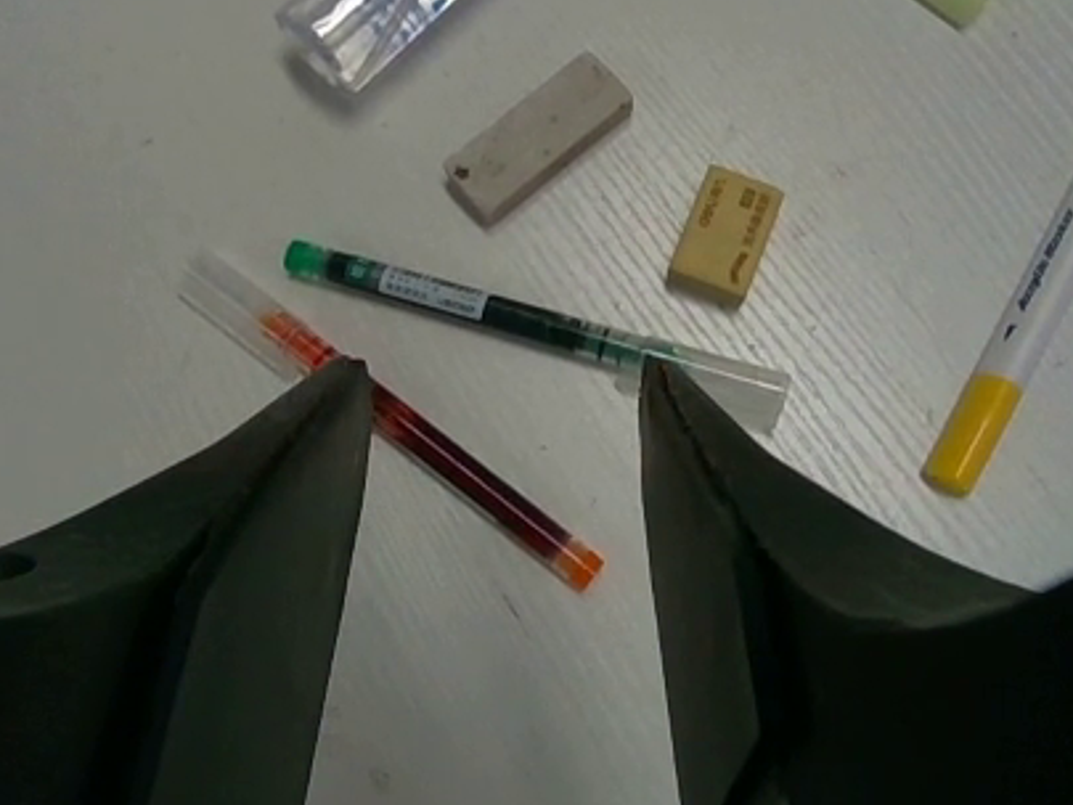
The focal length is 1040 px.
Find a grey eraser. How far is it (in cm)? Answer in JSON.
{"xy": [584, 101], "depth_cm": 29.5}
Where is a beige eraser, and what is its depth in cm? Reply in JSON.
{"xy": [719, 252], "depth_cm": 27.8}
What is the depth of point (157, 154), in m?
0.31
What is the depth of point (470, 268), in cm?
29.2
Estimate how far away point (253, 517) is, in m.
0.09
